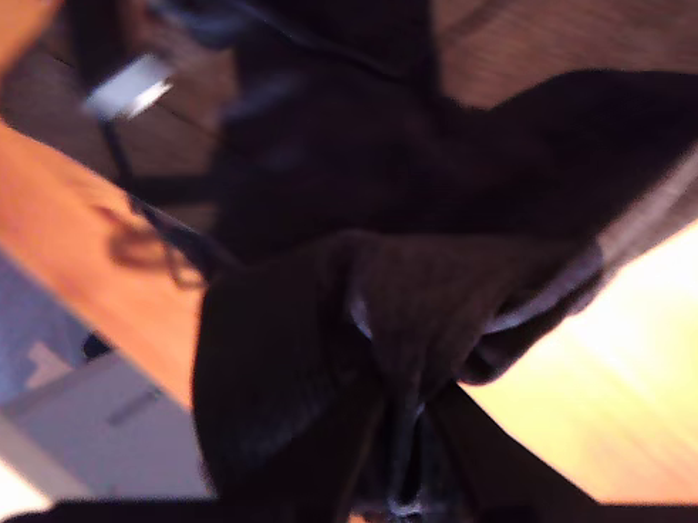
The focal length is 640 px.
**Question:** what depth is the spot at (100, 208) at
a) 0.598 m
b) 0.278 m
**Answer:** b

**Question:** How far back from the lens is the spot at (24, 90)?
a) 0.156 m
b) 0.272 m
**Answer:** b

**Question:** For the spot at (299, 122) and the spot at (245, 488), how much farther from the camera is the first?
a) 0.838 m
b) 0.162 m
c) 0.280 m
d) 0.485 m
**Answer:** b

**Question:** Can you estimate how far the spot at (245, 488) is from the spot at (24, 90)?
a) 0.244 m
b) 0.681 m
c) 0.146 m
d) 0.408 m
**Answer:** a

